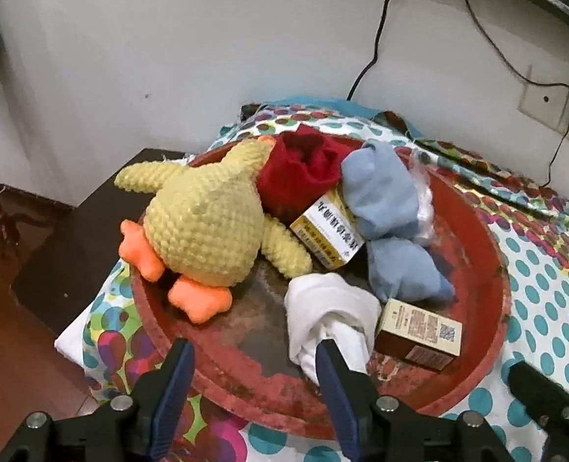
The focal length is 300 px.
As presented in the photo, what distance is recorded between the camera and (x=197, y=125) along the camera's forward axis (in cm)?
61.7

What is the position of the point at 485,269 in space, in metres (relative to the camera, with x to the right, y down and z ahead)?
(0.189, 0.029, 0.235)

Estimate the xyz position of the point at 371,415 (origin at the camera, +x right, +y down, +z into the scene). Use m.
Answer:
(0.026, 0.050, 0.070)

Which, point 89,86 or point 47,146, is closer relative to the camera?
point 89,86

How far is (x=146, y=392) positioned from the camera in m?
0.073

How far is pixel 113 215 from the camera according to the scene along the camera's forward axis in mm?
513

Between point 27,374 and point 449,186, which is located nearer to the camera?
point 449,186

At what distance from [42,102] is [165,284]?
1.001 m

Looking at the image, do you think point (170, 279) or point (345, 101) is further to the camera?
point (345, 101)

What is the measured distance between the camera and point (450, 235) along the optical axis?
293mm

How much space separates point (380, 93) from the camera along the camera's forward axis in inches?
17.62

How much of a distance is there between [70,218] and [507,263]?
73.0cm

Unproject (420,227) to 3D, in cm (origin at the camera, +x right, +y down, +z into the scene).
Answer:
(12.4, -0.6, 25.3)

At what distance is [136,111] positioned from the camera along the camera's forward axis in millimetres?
639

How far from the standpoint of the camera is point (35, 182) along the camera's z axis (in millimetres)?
1095

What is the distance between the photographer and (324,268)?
25.4cm

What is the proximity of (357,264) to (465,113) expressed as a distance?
14.19 inches

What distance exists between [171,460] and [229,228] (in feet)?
0.699

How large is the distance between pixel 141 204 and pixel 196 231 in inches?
16.43

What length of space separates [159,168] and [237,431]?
22.6 centimetres

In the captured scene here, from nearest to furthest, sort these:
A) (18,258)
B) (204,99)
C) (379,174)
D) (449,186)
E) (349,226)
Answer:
(379,174) → (349,226) → (449,186) → (204,99) → (18,258)

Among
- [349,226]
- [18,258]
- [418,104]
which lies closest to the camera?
[349,226]

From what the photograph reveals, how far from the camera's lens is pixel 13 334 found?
2.513 ft
